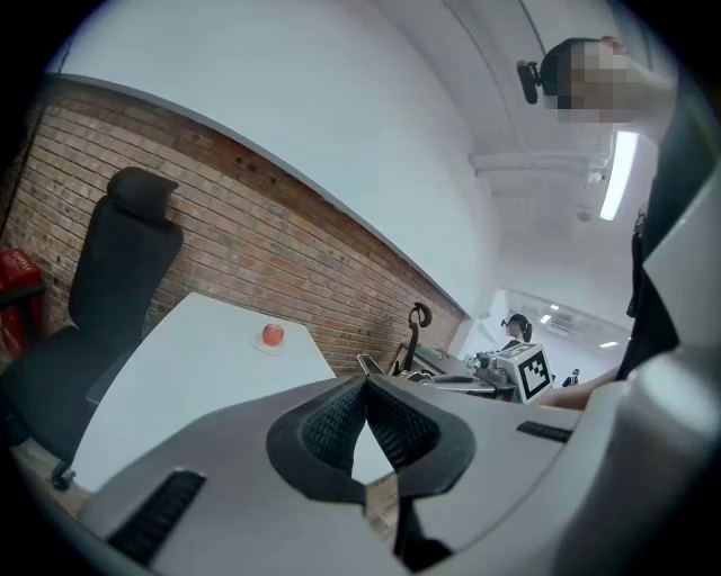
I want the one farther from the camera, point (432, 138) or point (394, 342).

point (394, 342)

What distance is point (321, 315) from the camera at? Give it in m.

1.05 meters

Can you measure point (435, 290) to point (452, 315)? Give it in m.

0.78 meters

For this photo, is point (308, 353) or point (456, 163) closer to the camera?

point (308, 353)

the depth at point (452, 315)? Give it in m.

2.28 meters

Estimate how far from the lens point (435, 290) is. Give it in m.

1.79 meters

